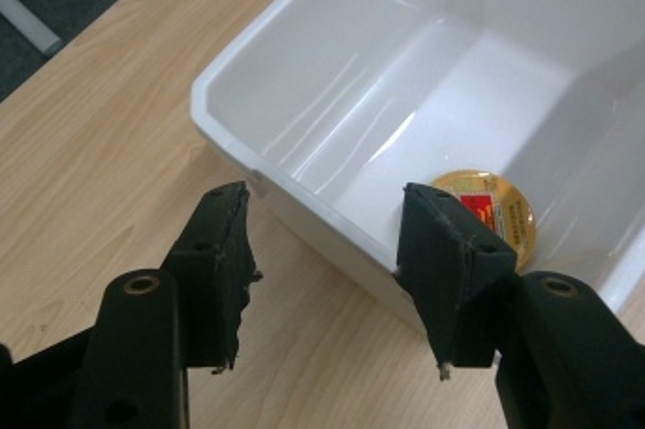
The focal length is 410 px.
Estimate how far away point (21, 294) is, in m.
0.299
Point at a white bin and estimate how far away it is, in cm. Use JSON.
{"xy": [397, 79], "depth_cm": 31.7}
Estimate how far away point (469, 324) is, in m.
0.079
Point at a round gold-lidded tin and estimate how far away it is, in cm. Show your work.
Location: (486, 192)
Edges: (458, 171), (532, 243)
Size in the image = sqrt((532 - 458)**2 + (243 - 171)**2) = 103 px
Physical size ~ 5.8 cm
Distance = focal length * physical size / size in the image = 410 * 5.8 / 103 = 23.1 cm
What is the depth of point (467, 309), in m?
0.078
